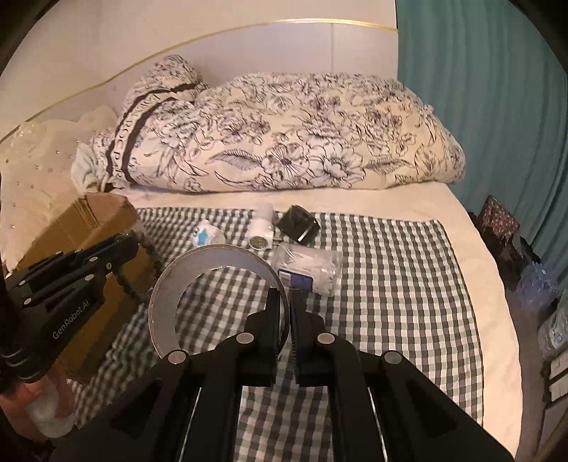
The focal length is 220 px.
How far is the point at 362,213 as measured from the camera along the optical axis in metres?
0.430

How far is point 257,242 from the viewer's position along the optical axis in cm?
36.7

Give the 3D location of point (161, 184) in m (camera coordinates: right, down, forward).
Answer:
(-0.330, -0.147, 0.515)

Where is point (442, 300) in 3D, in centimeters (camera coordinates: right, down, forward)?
(23.5, 9.2, 25.3)

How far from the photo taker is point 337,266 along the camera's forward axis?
10.89 inches

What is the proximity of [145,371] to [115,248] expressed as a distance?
0.198m

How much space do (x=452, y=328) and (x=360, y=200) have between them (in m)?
0.330

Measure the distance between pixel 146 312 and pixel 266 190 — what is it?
1.246 feet

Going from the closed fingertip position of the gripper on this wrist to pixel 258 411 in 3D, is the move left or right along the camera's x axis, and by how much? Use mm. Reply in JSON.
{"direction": "left", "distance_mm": 29}

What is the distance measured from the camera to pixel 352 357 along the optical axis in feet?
0.209

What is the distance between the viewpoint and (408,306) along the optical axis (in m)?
0.261

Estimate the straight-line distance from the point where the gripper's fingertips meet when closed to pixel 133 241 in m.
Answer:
0.134

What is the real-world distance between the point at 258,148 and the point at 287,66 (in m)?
0.795

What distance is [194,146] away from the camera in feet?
1.556

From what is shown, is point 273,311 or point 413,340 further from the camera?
point 413,340

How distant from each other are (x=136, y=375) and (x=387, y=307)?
1.194 ft

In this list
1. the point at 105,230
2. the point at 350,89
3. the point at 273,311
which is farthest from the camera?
the point at 350,89

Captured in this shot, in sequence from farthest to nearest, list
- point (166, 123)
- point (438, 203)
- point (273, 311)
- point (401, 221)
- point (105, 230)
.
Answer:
point (166, 123)
point (438, 203)
point (401, 221)
point (105, 230)
point (273, 311)

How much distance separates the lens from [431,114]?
1.596 feet

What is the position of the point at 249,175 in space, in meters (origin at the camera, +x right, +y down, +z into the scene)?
(-0.076, -0.143, 0.477)

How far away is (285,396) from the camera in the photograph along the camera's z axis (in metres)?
0.200

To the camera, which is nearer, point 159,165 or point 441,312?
point 441,312

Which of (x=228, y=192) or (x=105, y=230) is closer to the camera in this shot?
(x=105, y=230)

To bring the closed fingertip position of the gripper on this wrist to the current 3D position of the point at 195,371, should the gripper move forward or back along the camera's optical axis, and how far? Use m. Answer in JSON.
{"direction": "back", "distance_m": 0.069}

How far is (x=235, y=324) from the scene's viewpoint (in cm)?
27.7

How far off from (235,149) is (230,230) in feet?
0.629

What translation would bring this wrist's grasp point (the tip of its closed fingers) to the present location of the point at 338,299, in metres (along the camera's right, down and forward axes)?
(0.076, 0.049, 0.165)
